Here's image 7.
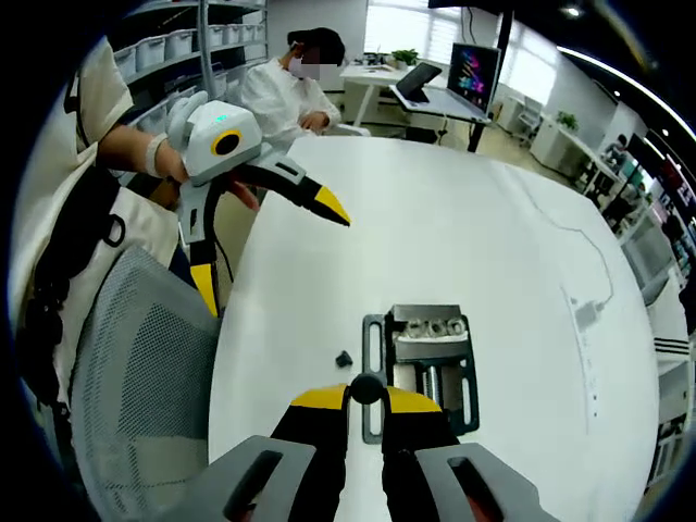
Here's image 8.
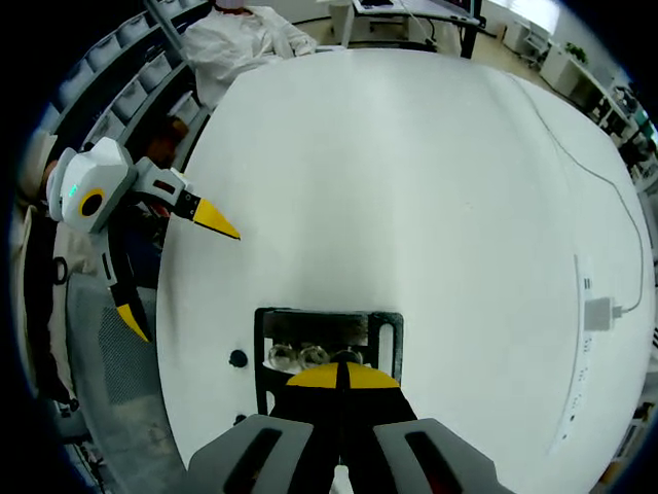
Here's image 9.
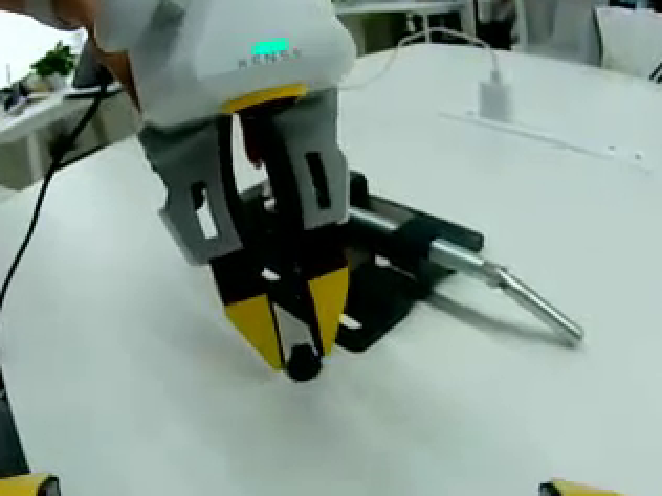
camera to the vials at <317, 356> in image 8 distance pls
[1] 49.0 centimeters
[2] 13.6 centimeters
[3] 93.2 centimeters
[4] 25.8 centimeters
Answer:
2
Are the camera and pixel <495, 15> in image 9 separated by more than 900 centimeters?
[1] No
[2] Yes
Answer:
1
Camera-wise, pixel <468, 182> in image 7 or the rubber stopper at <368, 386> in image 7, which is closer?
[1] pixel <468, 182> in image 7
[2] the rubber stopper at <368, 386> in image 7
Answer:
2
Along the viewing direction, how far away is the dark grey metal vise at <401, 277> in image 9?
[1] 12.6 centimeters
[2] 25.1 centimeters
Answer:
2
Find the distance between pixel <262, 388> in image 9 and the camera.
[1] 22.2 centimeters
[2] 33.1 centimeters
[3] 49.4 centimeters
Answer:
1
